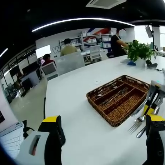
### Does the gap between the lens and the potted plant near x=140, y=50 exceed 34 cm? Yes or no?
yes

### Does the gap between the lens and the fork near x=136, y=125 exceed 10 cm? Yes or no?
yes

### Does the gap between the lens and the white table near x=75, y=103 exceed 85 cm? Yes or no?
no

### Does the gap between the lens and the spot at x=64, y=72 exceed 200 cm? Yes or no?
no

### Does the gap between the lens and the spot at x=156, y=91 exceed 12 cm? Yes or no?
yes

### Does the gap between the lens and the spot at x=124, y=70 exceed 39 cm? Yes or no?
yes

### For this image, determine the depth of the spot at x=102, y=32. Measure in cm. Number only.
442.3

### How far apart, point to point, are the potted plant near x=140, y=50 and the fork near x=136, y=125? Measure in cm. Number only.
74.3

